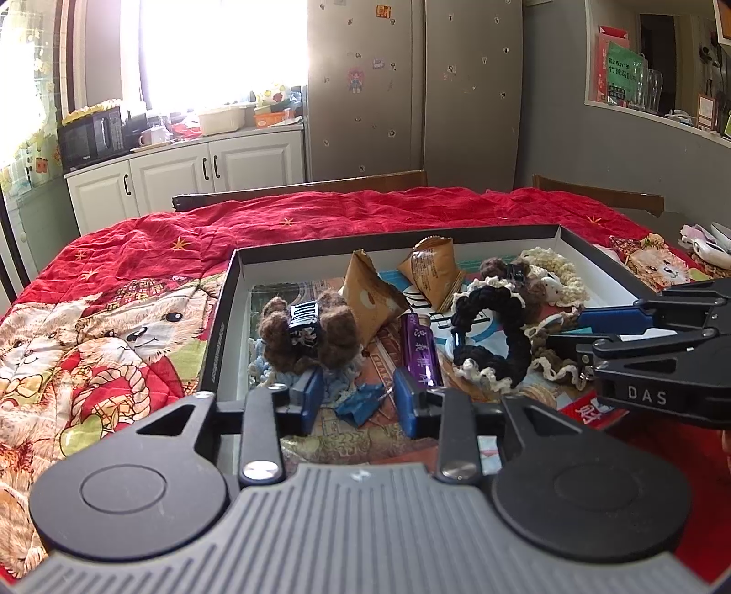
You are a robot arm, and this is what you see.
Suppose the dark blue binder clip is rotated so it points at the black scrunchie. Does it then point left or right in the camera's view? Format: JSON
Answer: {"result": "right"}
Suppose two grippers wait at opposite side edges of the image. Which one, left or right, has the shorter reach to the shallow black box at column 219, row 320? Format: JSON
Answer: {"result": "left"}
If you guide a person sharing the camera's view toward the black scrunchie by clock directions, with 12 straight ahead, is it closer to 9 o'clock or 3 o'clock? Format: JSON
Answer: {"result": "3 o'clock"}
